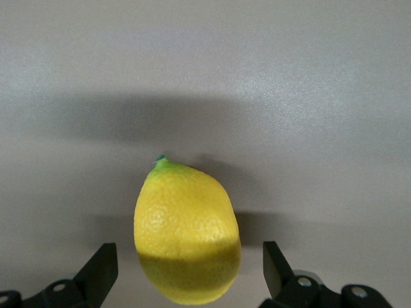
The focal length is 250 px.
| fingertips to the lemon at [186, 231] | 4 cm |
